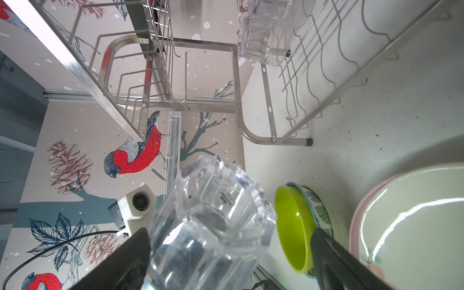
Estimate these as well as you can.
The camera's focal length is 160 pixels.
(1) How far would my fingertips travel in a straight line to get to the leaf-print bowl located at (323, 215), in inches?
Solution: 6.5 in
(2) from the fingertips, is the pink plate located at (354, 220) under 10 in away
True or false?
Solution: true
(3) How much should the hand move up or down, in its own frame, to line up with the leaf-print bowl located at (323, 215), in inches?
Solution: down by 3.2 in
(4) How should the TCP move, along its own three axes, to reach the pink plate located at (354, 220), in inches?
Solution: right by 6.0 in, down by 3.2 in and forward by 2.9 in
